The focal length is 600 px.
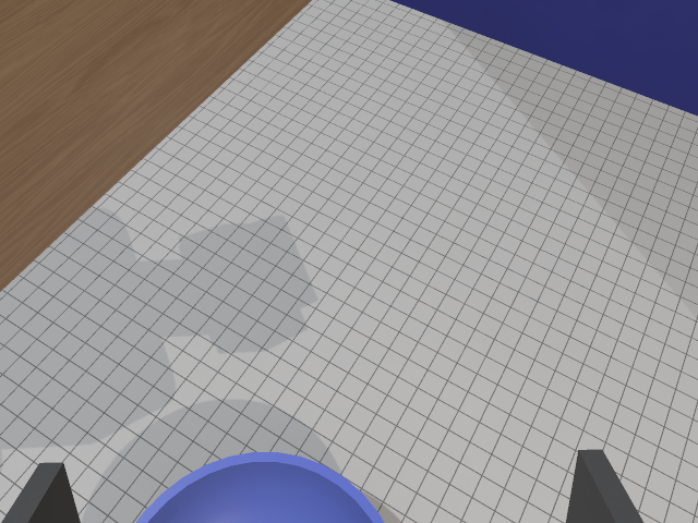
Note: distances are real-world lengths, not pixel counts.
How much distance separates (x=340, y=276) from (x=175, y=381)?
78mm

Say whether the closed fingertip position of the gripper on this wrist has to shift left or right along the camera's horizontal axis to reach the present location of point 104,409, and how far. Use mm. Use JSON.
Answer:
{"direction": "left", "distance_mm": 84}

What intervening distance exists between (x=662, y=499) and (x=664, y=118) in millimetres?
195

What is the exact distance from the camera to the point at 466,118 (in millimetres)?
305

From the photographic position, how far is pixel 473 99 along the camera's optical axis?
0.313m

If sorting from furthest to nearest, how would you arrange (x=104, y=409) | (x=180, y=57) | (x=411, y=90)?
(x=180, y=57), (x=411, y=90), (x=104, y=409)

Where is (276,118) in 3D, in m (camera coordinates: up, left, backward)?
(0.072, 0.037, -0.301)

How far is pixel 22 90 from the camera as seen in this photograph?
1.493 metres

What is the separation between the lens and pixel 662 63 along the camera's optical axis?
1.183 feet

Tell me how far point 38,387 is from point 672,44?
373mm

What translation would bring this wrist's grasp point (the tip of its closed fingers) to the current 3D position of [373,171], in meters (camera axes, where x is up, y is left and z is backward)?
(0.088, -0.017, -0.169)

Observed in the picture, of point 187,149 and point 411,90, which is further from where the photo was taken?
point 411,90

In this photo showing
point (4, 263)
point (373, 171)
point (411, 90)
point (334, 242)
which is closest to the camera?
point (334, 242)

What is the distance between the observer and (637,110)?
31.2cm

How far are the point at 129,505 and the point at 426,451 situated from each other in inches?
4.06

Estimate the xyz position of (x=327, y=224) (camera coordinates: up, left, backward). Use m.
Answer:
(0.016, 0.009, -0.266)

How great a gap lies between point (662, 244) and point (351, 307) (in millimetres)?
142

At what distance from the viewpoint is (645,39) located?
356 millimetres

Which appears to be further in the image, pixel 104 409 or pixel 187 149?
pixel 187 149

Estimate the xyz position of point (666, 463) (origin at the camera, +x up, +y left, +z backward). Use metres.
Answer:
(-0.072, -0.113, -0.213)

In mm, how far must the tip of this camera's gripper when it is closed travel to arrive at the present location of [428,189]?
187

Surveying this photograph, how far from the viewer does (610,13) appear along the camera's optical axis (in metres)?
0.355

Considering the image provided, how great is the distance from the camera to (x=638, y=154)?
0.968 feet

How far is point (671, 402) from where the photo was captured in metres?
0.226

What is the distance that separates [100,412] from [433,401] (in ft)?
0.400
